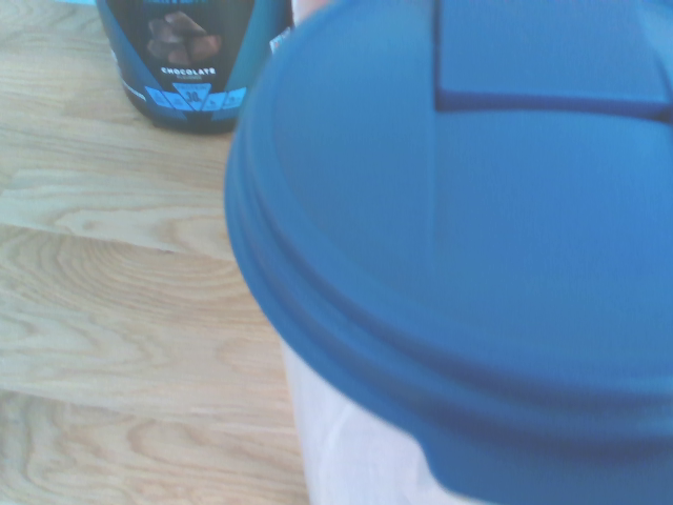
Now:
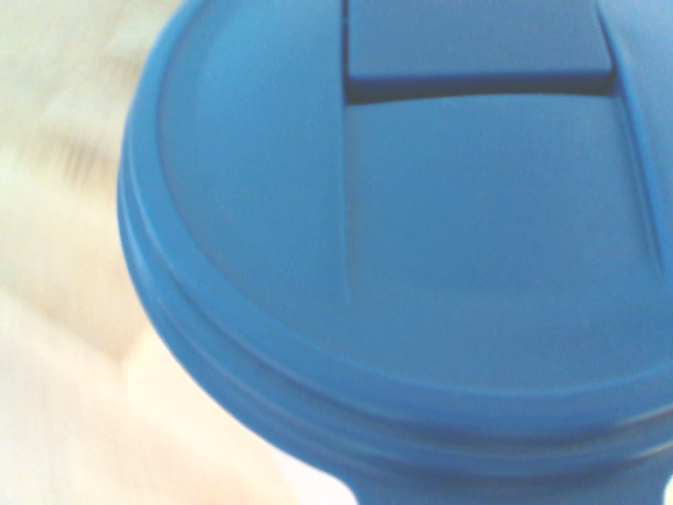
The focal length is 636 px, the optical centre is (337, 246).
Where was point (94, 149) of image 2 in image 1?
[31, 386]
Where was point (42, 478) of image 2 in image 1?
out of view
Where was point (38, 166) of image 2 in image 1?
out of view
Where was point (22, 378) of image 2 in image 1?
out of view
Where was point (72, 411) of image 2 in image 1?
out of view
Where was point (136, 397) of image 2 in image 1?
out of view
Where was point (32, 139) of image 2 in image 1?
out of view
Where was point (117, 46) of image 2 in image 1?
[27, 207]
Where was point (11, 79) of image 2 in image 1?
out of view
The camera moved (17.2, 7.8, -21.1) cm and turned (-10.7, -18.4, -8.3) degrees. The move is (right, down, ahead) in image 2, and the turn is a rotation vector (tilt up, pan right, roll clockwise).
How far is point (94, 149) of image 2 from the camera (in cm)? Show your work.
Match in image 1: (31, 386)
Lens distortion: small
Without the rotation = (31, 386) rotated by (10.7, 18.4, 8.3) degrees = (252, 231)
Shift in x = 252 - 94 = 158 px
Pixels from centre = 252 - 337 = -85 px
Depth = (focal length * move right - pixels from centre * move ahead) / shift = (636 * 17.2 - (-85) * (-21.1)) / 158 = (10939.2 - 1793.5) / 158 = 9145.7 / 158 = 57.9 cm
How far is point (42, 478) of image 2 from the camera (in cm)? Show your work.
Match in image 1: out of view, so can't triangulate
Estimated depth ≈ 42.9 cm
